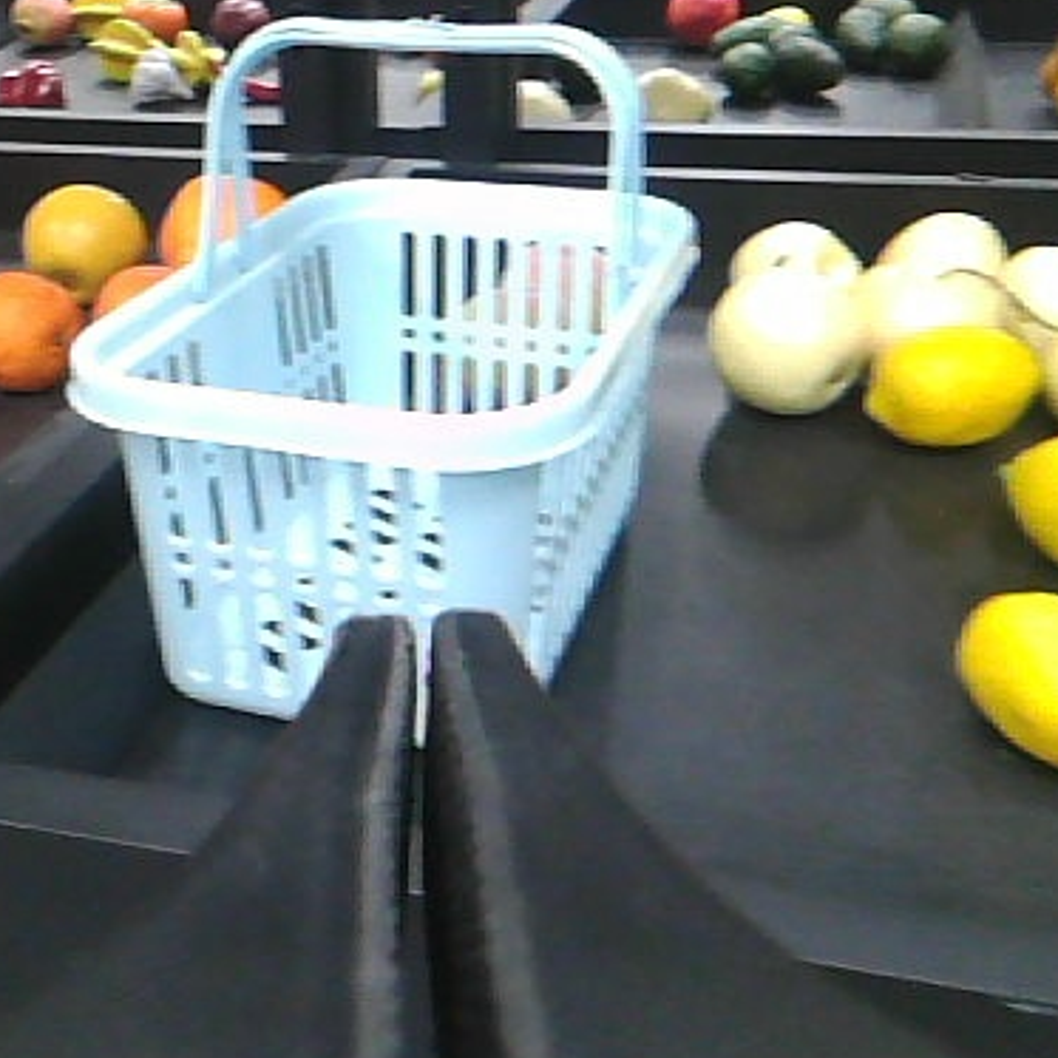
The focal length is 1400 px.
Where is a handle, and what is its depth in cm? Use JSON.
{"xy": [307, 29], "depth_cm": 57.0}
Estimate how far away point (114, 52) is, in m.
1.681
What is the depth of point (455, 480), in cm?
46.4
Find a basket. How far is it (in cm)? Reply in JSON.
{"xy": [421, 355], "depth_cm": 73.6}
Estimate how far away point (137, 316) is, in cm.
55.2
